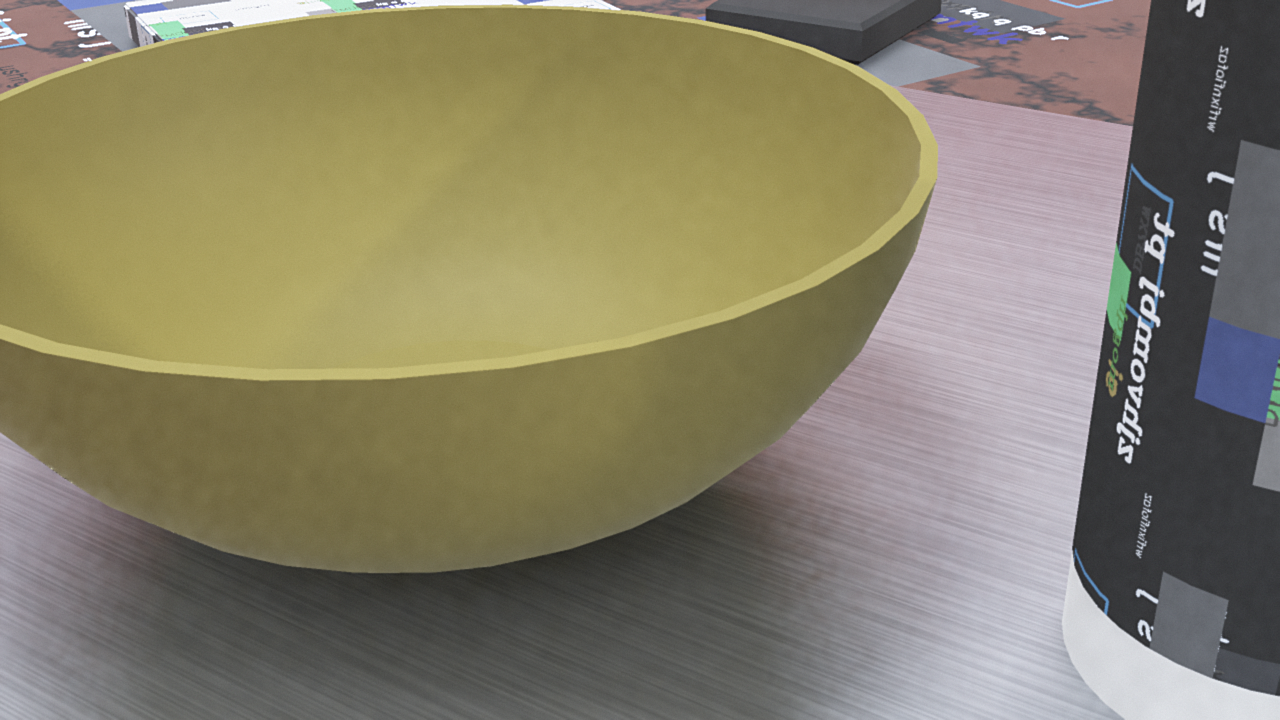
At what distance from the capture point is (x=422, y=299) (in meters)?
0.348

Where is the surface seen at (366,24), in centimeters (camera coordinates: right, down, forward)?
(-6.4, -7.9, 35.3)

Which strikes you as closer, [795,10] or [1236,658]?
[1236,658]

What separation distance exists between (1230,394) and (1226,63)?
0.043 meters

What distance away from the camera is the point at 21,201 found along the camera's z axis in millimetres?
300

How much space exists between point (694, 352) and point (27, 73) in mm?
421

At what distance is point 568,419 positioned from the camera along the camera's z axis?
20.5 centimetres

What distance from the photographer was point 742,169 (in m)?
0.335

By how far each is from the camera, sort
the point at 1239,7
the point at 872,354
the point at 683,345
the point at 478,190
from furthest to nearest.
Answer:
the point at 478,190 → the point at 872,354 → the point at 683,345 → the point at 1239,7

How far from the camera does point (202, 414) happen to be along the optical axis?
199 mm

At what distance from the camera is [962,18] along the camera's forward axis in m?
0.591

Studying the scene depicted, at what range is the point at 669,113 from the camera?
0.348 metres

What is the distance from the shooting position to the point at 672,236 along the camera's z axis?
34.2 cm

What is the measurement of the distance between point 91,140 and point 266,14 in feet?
0.818

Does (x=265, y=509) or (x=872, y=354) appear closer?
(x=265, y=509)

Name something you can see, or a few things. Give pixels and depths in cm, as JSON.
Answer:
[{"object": "bowl", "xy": [437, 255], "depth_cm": 35.4}]

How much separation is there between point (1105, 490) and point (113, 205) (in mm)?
213

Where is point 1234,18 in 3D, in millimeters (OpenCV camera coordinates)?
(72, -41, 181)
